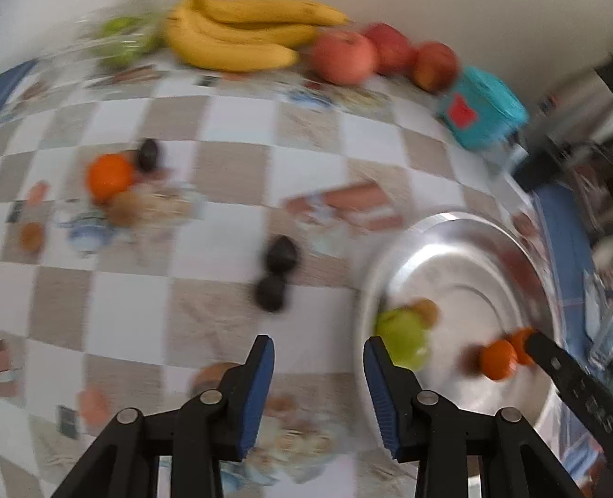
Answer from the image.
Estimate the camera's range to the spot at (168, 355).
Maybe 16.9 centimetres.
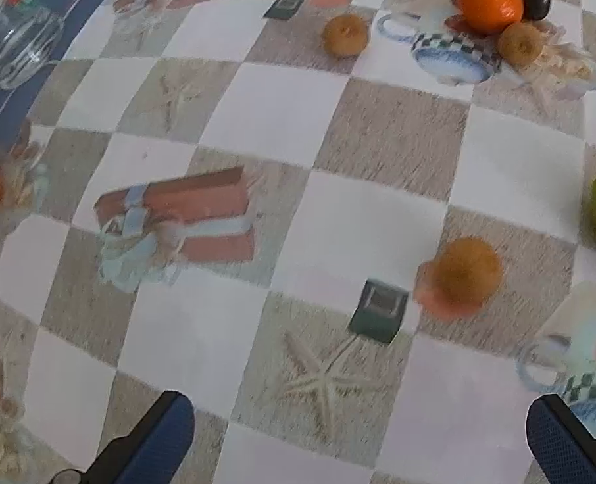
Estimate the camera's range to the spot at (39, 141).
Maybe 25.0 centimetres.
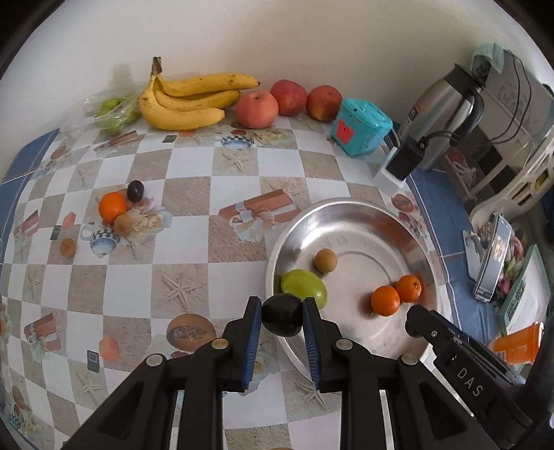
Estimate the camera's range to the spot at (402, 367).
Maybe 5.7 centimetres.
